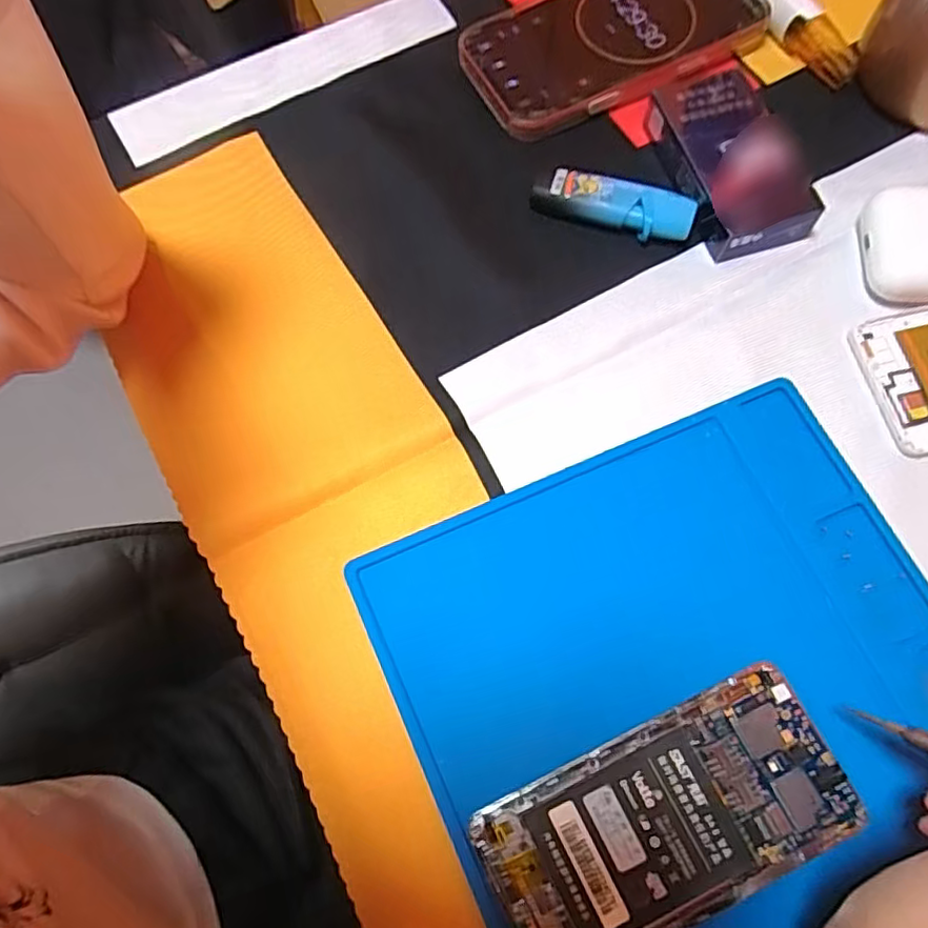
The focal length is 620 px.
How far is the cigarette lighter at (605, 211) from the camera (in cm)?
31.8
